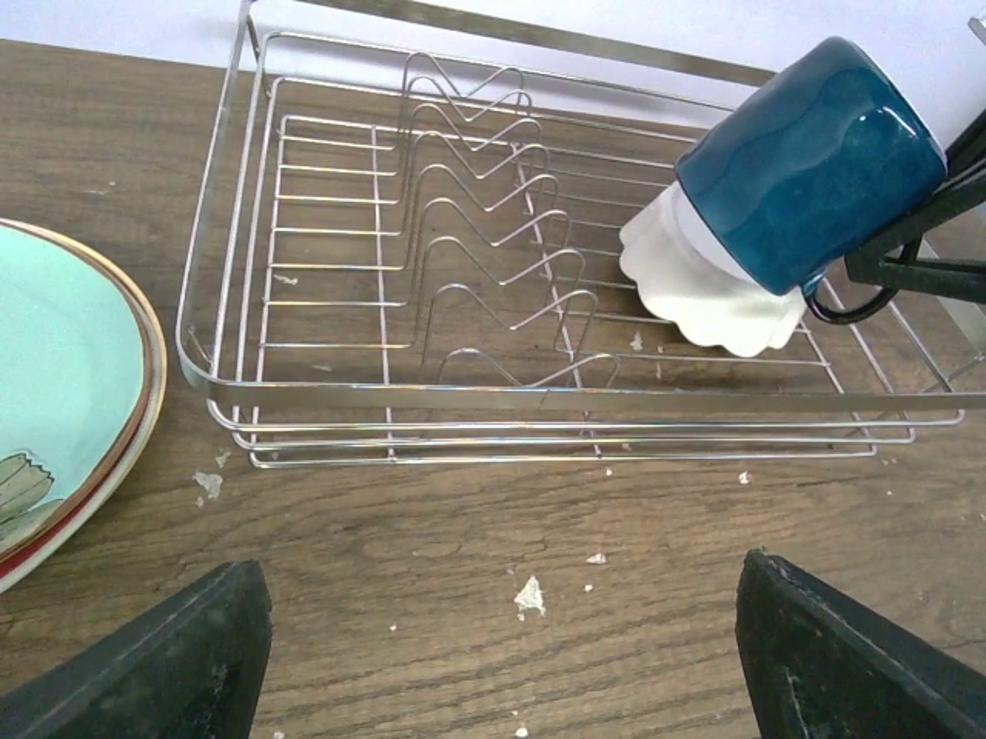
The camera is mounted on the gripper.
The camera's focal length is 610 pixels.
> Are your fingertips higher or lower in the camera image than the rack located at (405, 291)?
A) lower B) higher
A
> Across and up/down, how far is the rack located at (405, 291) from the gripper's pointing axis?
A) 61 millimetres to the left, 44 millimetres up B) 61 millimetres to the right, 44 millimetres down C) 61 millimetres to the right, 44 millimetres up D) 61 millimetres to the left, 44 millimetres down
D
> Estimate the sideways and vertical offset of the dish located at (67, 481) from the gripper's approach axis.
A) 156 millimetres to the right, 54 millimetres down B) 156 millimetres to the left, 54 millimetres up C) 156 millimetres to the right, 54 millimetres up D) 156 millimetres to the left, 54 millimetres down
D
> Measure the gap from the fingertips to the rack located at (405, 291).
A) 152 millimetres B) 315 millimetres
B
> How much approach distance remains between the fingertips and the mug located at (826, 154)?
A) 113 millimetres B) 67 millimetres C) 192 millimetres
C
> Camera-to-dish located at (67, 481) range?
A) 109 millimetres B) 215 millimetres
B
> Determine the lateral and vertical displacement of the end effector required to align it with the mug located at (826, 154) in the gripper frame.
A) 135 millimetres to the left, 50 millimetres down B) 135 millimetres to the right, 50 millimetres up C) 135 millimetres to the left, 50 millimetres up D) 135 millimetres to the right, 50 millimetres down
B
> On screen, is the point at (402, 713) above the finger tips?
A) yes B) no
B
